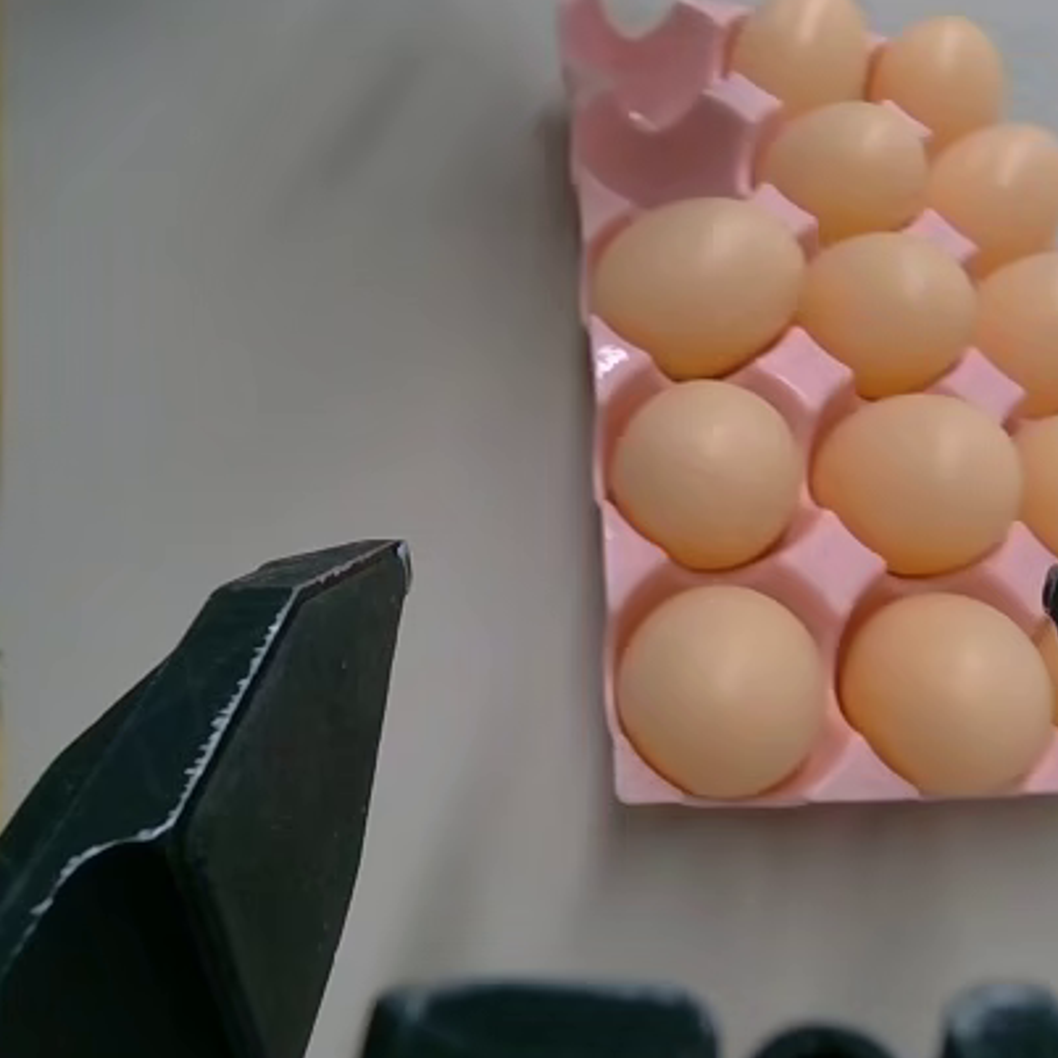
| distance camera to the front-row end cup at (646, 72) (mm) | 300 |
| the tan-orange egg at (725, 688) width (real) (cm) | 4.0 |
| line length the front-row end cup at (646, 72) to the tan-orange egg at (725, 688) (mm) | 198 |
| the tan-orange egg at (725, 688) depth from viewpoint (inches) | 7.2 |
